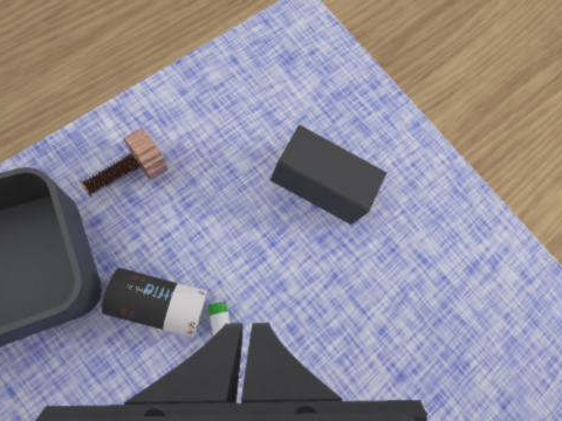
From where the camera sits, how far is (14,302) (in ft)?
0.76

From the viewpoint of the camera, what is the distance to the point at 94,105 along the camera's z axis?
3.368 feet

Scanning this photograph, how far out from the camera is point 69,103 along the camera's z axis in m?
1.02

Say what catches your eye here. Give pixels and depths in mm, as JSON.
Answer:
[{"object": "battery", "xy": [153, 302], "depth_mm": 221}, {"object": "bolt", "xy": [136, 159], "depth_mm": 247}, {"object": "block", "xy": [328, 176], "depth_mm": 249}]

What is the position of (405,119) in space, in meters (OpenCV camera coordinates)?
(0.089, -0.065, 0.308)

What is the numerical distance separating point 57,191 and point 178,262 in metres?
0.08

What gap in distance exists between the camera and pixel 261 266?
0.860 feet

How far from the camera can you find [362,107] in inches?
12.01

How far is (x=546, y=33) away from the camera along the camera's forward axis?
52.60 inches

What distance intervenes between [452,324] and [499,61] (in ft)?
4.09

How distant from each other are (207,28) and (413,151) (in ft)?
3.24

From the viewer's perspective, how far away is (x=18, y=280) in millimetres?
234

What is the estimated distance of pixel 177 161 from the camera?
0.27 metres

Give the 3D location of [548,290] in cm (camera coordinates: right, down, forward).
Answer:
(18.0, 5.4, 29.1)
